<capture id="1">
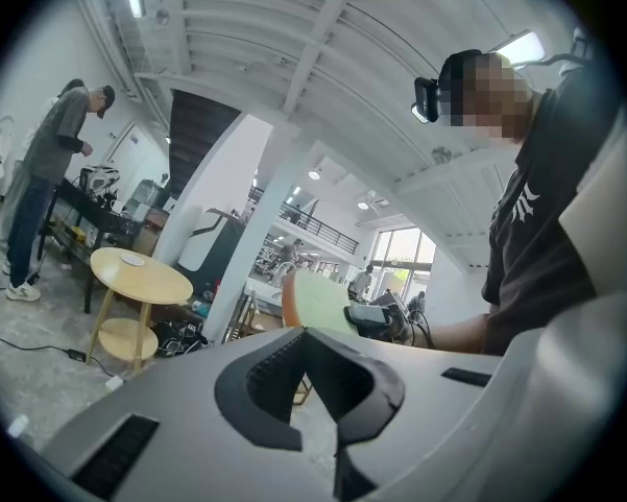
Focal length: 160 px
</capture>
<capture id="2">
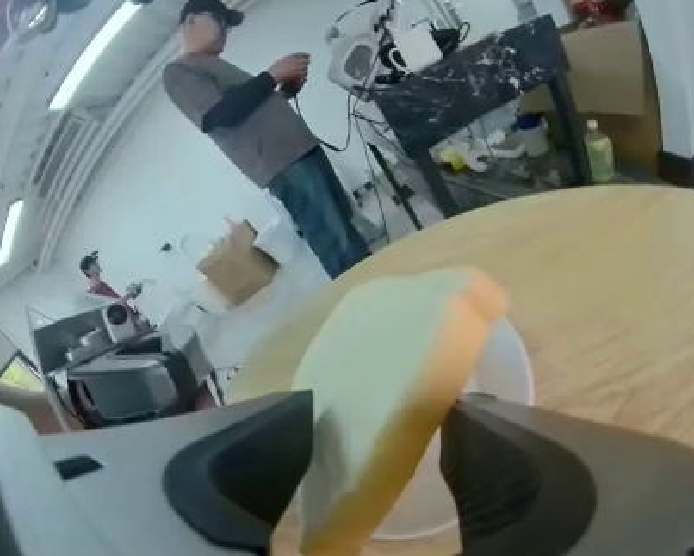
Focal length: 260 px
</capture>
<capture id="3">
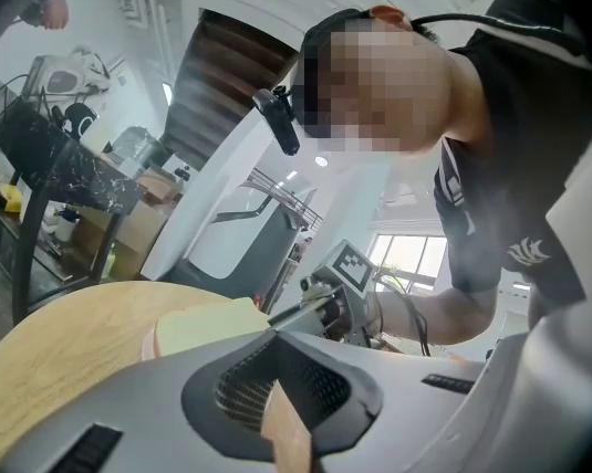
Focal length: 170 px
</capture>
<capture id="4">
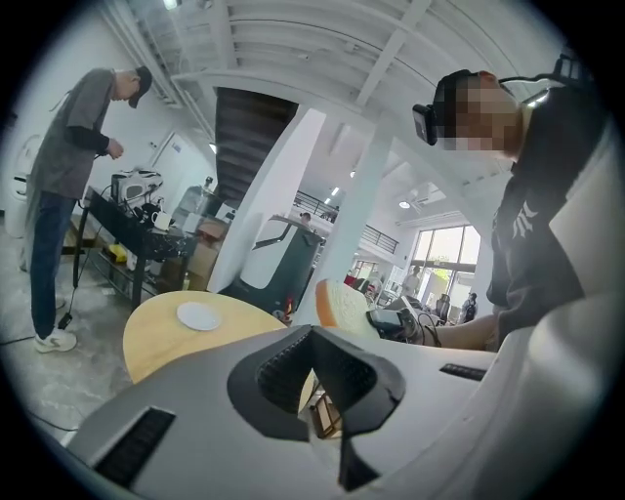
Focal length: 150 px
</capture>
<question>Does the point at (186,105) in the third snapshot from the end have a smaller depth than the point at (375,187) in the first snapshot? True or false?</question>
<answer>true</answer>
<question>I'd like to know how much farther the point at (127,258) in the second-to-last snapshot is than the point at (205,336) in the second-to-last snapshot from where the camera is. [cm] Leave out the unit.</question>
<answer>47</answer>
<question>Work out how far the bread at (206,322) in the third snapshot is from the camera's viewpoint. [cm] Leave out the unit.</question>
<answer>16</answer>
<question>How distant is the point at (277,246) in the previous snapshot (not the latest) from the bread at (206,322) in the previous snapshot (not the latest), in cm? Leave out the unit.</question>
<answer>100</answer>
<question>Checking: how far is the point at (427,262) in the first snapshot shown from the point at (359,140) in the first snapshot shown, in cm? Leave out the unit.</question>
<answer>481</answer>
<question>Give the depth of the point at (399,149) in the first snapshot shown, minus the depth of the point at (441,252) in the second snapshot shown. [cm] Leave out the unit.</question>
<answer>149</answer>
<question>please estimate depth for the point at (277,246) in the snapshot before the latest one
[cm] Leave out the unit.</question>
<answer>116</answer>
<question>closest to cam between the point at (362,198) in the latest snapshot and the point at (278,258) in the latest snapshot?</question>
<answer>point at (362,198) in the latest snapshot</answer>
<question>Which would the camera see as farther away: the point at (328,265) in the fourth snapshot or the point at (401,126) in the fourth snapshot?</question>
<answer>point at (401,126) in the fourth snapshot</answer>
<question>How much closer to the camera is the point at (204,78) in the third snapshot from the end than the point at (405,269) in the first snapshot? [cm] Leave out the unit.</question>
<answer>479</answer>
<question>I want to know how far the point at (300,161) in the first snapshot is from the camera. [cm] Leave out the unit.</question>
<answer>169</answer>
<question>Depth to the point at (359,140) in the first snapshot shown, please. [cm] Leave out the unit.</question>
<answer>187</answer>
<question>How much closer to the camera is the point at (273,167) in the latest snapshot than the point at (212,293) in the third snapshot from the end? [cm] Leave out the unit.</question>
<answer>157</answer>
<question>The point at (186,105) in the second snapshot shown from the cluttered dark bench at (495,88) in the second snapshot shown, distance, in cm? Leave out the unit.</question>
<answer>90</answer>
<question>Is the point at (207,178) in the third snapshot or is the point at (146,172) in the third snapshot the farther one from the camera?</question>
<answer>point at (146,172) in the third snapshot</answer>
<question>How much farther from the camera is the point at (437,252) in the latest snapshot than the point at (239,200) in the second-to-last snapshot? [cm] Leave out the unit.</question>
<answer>318</answer>
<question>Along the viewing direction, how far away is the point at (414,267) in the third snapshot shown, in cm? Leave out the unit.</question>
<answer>471</answer>
